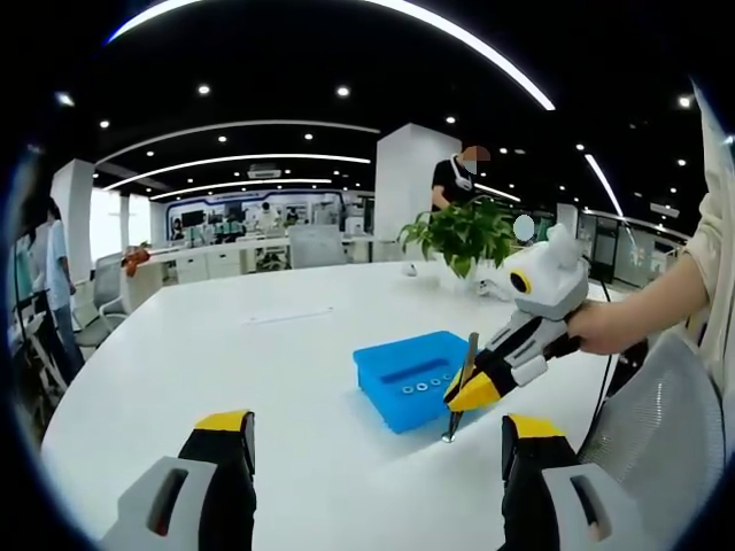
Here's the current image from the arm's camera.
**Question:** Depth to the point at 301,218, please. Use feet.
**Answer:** Approximately 16 feet

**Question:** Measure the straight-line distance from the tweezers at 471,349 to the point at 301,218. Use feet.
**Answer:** Approximately 17 feet

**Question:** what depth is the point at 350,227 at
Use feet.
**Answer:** Approximately 11 feet

